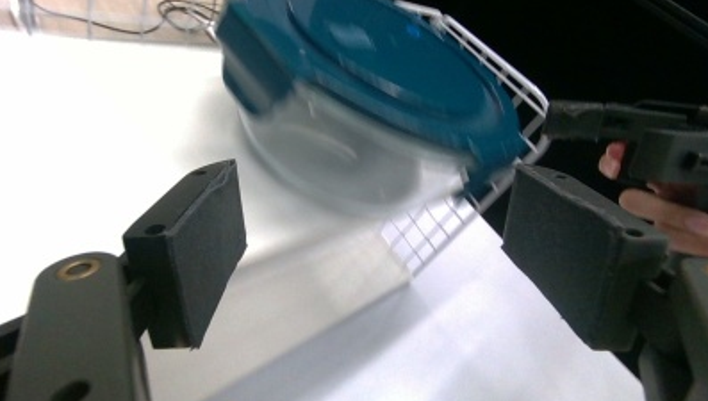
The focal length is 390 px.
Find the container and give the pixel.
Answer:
(371,81)

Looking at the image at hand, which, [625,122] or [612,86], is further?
[612,86]

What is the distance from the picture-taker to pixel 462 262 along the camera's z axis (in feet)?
1.771

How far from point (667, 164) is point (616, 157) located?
10.1 centimetres

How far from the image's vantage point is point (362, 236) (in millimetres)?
464

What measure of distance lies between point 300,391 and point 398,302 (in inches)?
6.11

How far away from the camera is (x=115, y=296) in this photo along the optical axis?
0.179ft

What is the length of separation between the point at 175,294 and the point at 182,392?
0.852ft

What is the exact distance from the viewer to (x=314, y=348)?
36.1 centimetres

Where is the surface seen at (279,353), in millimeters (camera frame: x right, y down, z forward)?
(-63, 129, 327)

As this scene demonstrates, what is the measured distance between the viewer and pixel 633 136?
0.248 m

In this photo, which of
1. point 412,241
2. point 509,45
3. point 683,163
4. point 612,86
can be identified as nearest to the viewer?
point 683,163

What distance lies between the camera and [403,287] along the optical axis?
0.459 m

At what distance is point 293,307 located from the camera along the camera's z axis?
0.361 m

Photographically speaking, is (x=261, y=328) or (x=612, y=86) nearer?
(x=261, y=328)

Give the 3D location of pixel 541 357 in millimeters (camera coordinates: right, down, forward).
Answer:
(234, 196, 486)

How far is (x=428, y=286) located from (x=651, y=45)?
3.237ft

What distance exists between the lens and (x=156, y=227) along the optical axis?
6.5cm
